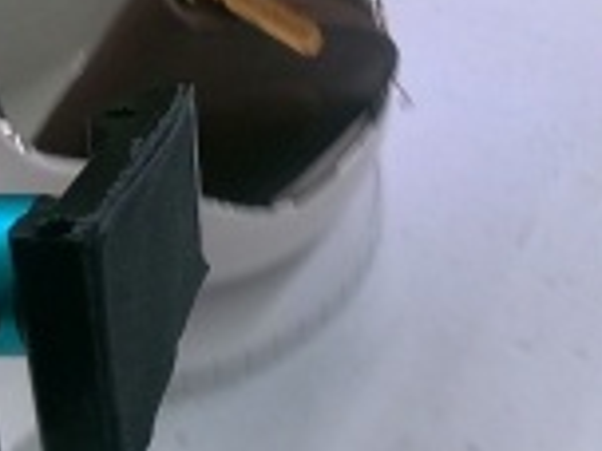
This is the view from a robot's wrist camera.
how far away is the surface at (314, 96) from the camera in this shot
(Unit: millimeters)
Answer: It's about 232 millimeters away.
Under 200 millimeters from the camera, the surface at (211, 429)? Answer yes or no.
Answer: no
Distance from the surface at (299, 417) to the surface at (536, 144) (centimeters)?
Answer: Estimated: 15.4 centimeters.
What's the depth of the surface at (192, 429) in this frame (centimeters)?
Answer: Its depth is about 26.9 centimeters.
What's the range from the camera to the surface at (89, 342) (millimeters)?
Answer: Approximately 78 millimeters.
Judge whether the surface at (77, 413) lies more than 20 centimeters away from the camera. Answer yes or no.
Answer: no
